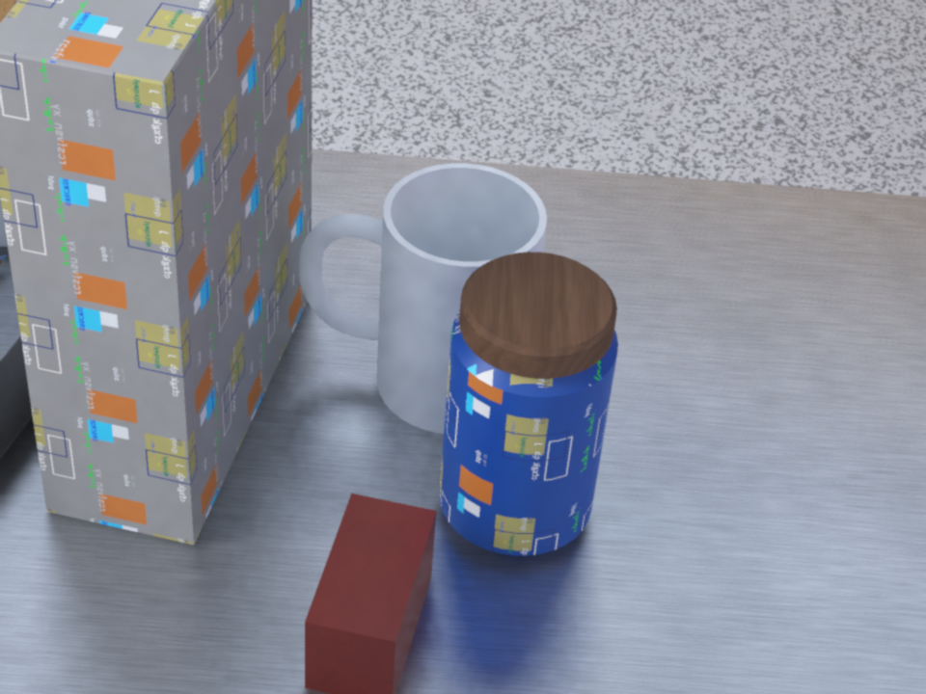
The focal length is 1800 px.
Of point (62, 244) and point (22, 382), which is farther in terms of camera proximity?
point (22, 382)

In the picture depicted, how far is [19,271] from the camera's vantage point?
0.64 m

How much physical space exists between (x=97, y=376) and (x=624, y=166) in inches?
51.33

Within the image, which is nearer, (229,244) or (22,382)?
(229,244)

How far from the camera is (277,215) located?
0.75 metres

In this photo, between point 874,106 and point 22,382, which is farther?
point 874,106

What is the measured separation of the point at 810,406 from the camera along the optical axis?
2.639ft

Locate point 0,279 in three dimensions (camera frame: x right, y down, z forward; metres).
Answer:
(-0.214, -0.031, 0.834)

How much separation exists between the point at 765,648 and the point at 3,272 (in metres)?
0.39

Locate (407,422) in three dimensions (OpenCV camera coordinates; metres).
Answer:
(-0.024, 0.033, 0.782)

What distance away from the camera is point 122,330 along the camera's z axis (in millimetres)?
650

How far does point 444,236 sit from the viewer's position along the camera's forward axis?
784 millimetres

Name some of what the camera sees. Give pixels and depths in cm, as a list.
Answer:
- block (369, 598): 66.0 cm
- mug (421, 280): 72.4 cm

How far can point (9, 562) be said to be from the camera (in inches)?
28.03

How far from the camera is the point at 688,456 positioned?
777 millimetres

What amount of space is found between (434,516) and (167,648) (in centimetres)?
11.3

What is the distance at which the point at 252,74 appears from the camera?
0.67 meters

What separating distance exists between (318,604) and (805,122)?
1452 mm
